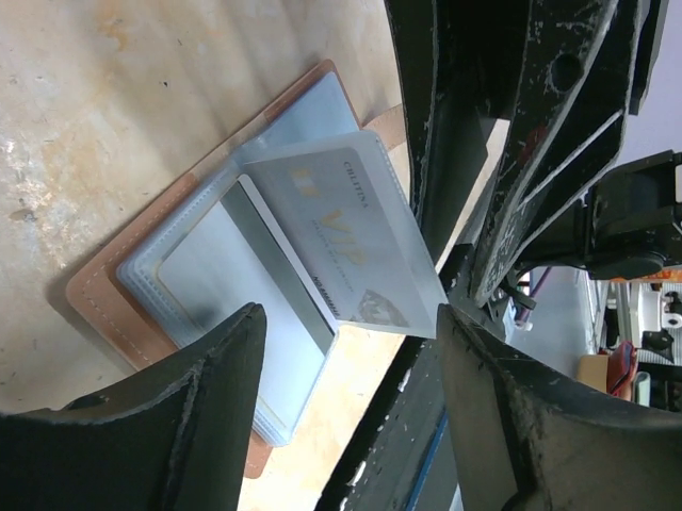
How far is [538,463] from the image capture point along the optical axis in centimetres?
6.8

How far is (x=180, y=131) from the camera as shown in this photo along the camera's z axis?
0.519 ft

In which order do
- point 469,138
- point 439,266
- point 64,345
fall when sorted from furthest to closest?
point 439,266
point 469,138
point 64,345

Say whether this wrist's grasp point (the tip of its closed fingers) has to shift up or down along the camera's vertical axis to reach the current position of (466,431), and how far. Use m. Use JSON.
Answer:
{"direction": "down", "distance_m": 0.023}

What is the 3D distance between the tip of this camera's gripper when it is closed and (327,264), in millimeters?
41

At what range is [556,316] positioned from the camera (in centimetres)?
61.8

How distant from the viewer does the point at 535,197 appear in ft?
0.512

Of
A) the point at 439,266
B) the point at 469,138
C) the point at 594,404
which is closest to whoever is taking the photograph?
the point at 594,404

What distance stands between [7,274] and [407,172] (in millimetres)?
226

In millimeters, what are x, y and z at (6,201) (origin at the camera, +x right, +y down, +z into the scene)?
(-85, -14, 117)

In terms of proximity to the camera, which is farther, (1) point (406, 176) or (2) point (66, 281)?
(1) point (406, 176)

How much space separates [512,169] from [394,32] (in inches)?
2.25

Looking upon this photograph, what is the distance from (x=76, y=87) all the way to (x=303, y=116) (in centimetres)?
8.8

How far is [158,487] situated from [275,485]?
0.455ft

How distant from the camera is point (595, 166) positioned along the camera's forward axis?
16.6cm

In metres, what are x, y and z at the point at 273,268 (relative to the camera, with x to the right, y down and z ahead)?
(-0.026, 0.005, 0.177)

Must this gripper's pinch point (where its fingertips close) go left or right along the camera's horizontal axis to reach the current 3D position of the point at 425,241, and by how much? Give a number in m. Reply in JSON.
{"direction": "right", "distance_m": 0.029}

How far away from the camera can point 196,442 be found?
8.6cm

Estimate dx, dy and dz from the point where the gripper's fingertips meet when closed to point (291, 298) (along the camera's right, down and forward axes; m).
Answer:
(-0.023, -0.002, 0.035)

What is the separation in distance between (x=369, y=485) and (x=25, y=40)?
0.242 metres

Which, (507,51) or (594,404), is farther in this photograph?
(507,51)

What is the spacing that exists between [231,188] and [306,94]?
0.064 meters

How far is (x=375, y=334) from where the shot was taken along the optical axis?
258 millimetres

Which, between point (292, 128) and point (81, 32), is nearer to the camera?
point (81, 32)

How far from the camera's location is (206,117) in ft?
0.548

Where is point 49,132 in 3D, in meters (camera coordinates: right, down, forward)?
(-0.079, -0.033, 0.125)

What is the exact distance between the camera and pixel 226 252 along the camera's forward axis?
0.517 feet
